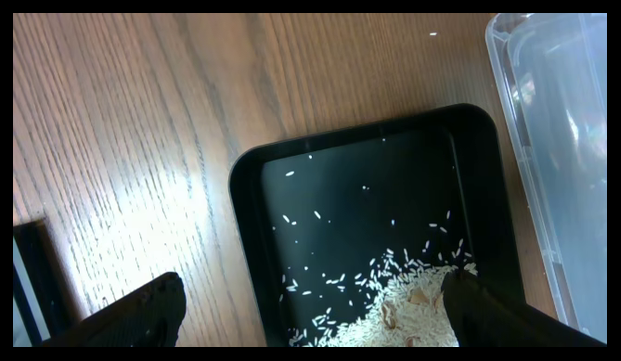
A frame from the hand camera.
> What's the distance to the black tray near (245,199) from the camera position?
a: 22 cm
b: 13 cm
a: 22 cm
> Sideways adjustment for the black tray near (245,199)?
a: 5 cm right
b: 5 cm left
b: 5 cm left
